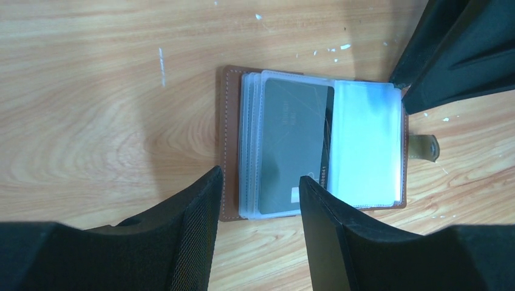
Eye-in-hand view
Q1. Approach-axis distance from fingertips to the wallet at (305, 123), please.
A: 9 cm B: 2 cm C: 4 cm
A1. C

Q2. what's the side-to-side gap from the fingers to the wallet
A: 3 cm to the left B: 3 cm to the right
A2. B

